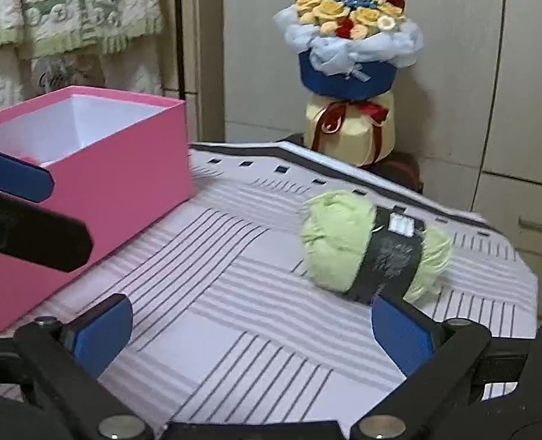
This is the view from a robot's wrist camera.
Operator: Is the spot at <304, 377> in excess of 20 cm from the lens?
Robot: yes
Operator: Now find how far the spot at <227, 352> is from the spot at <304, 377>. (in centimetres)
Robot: 6.1
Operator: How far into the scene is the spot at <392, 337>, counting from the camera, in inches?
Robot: 4.7
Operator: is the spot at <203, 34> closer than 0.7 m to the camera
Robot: no
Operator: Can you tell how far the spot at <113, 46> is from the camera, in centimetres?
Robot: 119.2
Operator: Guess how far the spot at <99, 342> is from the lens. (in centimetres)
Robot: 10.9
